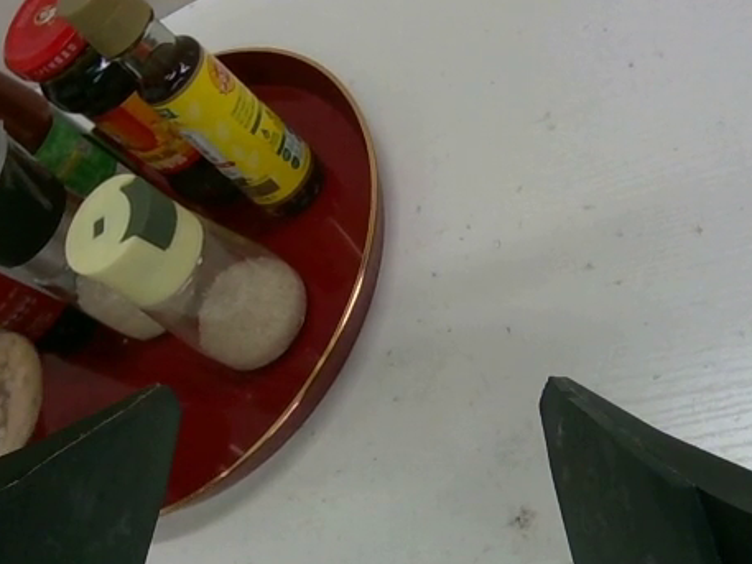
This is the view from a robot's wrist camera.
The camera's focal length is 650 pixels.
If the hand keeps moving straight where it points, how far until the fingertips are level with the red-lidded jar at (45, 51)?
19.5 centimeters
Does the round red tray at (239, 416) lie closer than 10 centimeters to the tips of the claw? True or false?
false
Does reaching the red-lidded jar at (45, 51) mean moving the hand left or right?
left
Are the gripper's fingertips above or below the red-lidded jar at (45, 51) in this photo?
below
